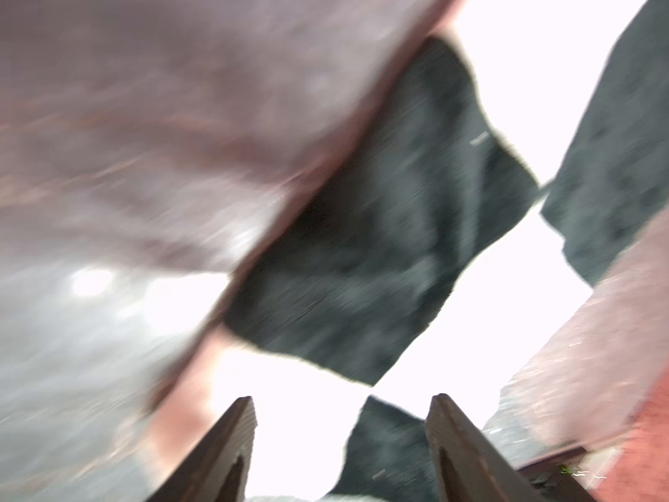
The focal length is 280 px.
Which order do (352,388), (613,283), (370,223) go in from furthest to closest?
(613,283) → (352,388) → (370,223)

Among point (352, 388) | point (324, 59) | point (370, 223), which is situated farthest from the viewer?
point (352, 388)

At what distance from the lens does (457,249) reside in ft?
0.501

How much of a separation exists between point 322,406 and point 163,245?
12.3cm

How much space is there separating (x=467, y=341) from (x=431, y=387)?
0.041 m

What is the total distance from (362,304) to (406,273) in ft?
0.093

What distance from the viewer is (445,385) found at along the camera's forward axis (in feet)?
0.682

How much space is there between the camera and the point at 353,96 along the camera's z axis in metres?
0.120

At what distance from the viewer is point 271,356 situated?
0.474 ft

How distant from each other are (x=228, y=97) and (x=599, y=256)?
26.7cm

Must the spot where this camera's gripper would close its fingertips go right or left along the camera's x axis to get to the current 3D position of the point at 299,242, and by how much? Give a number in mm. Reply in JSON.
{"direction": "left", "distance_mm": 19}

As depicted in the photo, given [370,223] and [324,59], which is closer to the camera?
[324,59]

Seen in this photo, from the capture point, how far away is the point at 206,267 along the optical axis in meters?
0.125

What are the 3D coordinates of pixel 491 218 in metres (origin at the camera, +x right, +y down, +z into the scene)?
(0.083, -0.016, 0.146)

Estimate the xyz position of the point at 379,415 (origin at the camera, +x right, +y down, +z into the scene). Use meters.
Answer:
(0.031, 0.105, 0.192)

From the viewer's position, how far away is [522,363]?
267 millimetres

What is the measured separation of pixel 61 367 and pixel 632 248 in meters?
0.438

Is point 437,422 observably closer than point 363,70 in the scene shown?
Yes

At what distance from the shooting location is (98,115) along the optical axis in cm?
9.4

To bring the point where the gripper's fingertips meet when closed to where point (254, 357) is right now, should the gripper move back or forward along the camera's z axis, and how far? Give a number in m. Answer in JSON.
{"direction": "forward", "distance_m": 0.048}

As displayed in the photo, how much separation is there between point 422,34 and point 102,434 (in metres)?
0.225

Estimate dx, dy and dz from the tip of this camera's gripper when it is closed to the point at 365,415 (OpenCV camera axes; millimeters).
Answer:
(18, 53, 93)

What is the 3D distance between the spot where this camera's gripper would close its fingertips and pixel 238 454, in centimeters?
3.4

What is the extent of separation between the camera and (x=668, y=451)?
51.5cm

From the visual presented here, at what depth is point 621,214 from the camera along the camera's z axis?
194mm

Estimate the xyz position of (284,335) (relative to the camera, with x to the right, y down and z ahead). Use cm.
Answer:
(-2.4, 3.9, 13.9)

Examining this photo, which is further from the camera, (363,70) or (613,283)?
(613,283)
